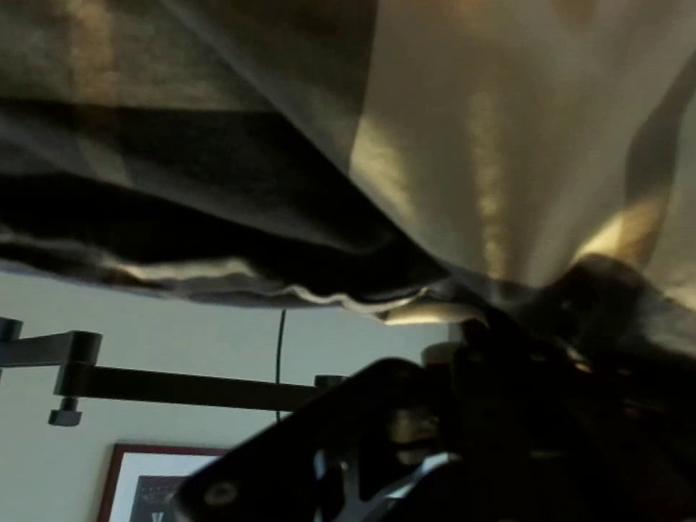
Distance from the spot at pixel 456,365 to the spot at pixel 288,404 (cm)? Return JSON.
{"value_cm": 49.0}
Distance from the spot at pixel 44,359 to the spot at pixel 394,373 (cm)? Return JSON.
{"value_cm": 45.8}
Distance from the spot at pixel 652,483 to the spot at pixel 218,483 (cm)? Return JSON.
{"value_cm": 6.7}
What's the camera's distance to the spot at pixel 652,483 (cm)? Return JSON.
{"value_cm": 7.5}
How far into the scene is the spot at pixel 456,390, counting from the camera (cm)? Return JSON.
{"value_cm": 10.7}
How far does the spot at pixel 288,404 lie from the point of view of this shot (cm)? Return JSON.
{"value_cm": 58.7}
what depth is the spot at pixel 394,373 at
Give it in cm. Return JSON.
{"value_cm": 11.8}
